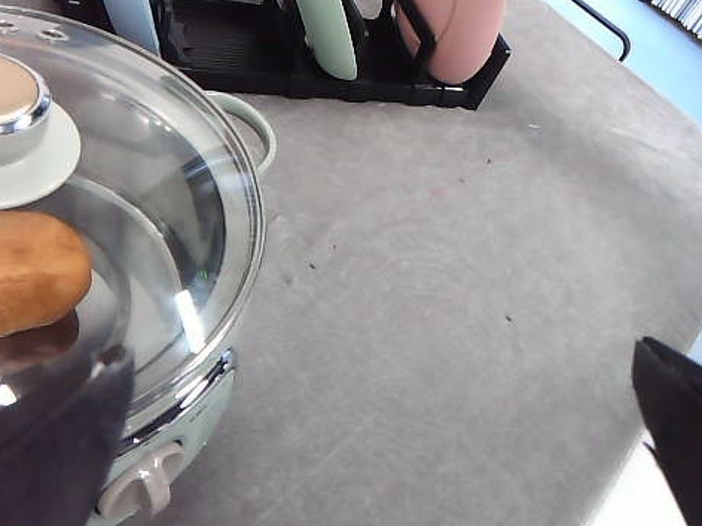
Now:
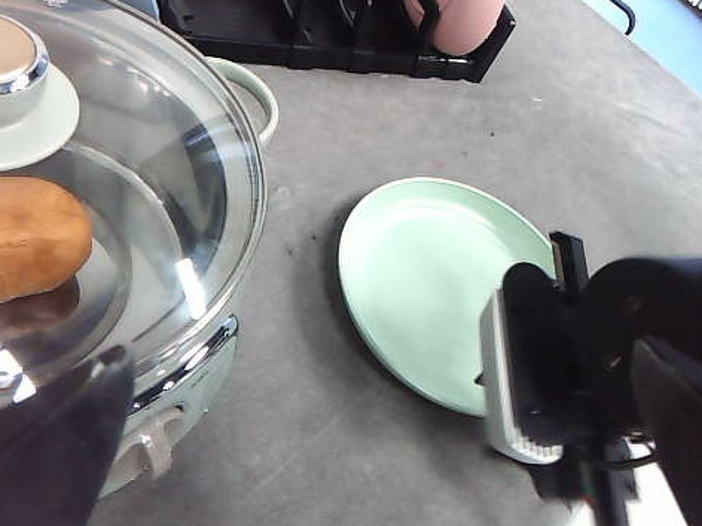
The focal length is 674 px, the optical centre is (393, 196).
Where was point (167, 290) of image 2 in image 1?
[166, 324]
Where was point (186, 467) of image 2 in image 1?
[185, 501]
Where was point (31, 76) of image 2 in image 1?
[34, 115]
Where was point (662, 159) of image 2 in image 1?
[659, 184]
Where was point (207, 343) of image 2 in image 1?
[206, 377]
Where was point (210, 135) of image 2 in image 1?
[208, 167]
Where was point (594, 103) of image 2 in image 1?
[590, 129]
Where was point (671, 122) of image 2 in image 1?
[667, 147]
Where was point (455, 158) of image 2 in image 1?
[453, 185]
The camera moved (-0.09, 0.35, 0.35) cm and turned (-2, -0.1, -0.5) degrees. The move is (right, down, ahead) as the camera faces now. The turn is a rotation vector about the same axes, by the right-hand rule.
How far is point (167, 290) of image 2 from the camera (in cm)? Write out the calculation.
Same point in image 1: (166, 324)
Lens distortion: small
Corrected for the turn = (166, 324) rotated by (2, 0.1, 0.5) degrees = (168, 298)
Shift in y = 298 - 290 = 8 px, too small to triangulate
Depth ≈ 39.7 cm
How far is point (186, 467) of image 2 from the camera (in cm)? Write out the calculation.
Same point in image 1: (185, 501)
Lens distortion: small
Corrected for the turn = (185, 501) rotated by (2, 0.1, 0.5) degrees = (187, 471)
Shift in y = 471 - 467 = 4 px, too small to triangulate
Depth ≈ 37.0 cm
